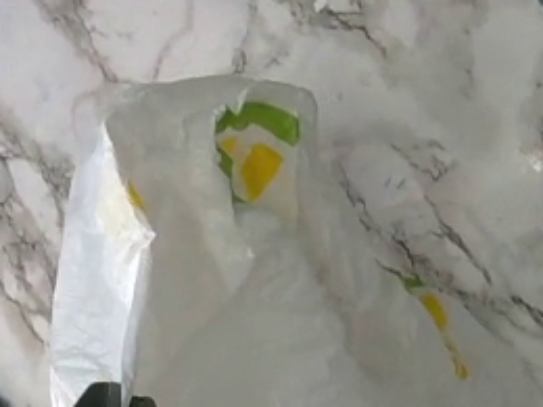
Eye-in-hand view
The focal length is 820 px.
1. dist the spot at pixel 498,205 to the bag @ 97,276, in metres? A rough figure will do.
0.24 metres.
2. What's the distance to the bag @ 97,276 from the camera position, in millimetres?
162 millimetres.
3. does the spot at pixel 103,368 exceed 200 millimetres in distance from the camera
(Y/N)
N.
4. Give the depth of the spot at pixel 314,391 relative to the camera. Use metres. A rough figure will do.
0.18 metres.
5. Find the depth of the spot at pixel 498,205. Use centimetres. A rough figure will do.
36 centimetres.
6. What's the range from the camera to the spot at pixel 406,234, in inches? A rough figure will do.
15 inches.
